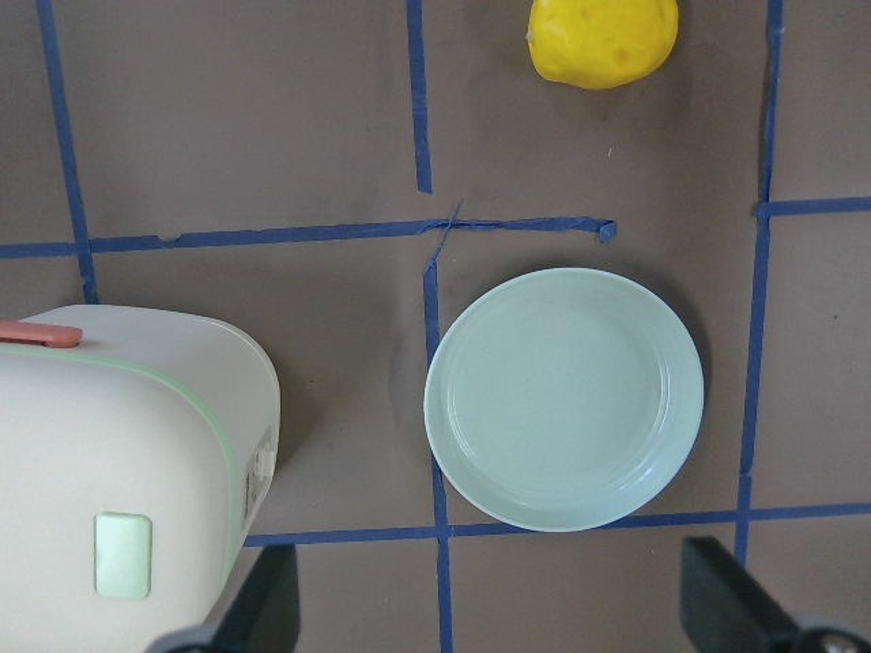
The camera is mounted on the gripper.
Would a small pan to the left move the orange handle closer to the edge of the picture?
no
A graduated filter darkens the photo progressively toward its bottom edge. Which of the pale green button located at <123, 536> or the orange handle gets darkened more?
the pale green button
